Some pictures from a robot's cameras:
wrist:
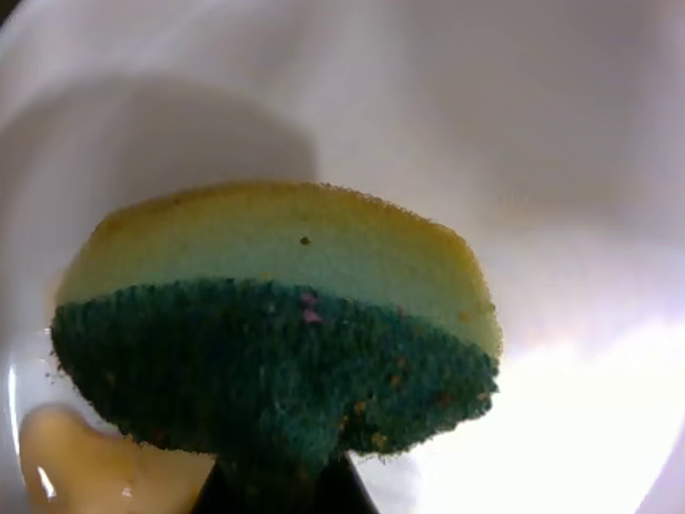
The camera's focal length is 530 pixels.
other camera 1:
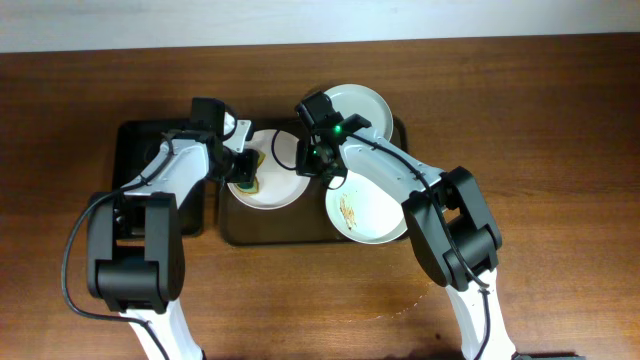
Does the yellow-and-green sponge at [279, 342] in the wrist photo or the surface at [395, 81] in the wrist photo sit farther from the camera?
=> The surface at [395, 81] in the wrist photo.
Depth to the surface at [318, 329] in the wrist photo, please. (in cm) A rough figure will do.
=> About 7 cm.
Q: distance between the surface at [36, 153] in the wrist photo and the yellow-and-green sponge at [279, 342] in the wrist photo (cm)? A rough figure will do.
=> About 5 cm.
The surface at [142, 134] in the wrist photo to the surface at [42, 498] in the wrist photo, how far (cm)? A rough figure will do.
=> About 7 cm.
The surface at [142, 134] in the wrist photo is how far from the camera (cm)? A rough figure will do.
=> About 9 cm.
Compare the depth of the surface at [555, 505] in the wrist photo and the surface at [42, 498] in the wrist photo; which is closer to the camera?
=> The surface at [42, 498] in the wrist photo.
